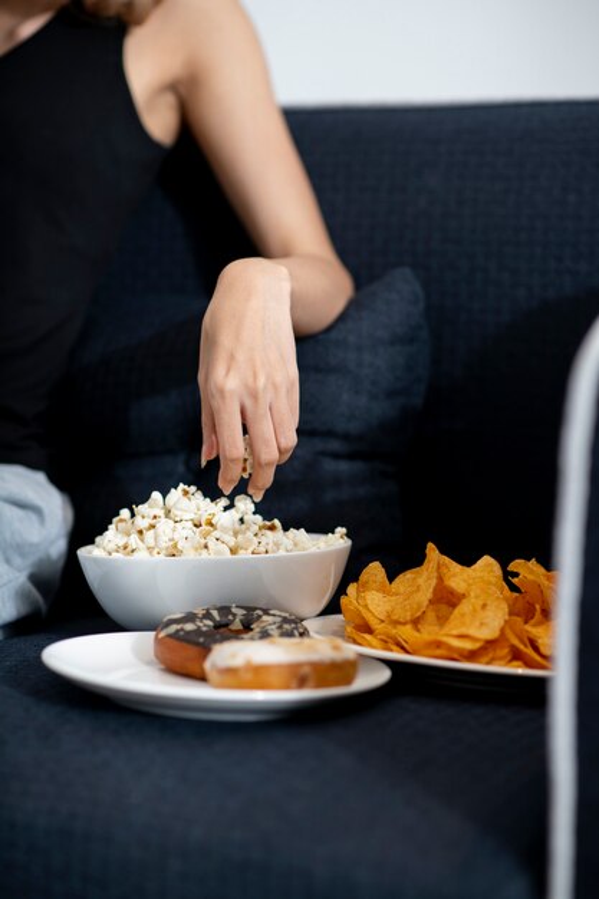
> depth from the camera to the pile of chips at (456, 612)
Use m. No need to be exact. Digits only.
1.14
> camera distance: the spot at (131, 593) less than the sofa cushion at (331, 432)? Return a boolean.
True
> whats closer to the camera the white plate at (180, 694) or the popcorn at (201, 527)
white plate
